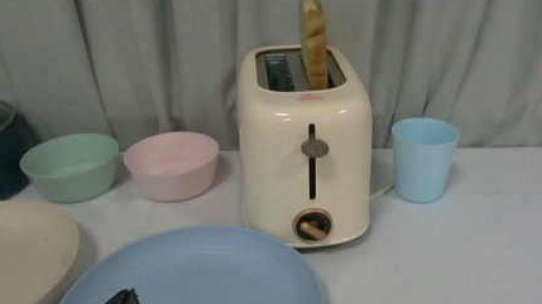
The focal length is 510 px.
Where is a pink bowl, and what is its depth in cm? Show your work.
Pixel: (177, 179)
Edges: (126, 166), (215, 166)
Apparent size = 215 − 126 = 89 px
Real size ≈ 11.2 cm
Distance = focal length × real size ÷ apparent size = 510 × 11.2 ÷ 89 = 64.2 cm
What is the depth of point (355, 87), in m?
0.48
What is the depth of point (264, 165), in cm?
47.3
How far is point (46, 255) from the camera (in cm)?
52.2
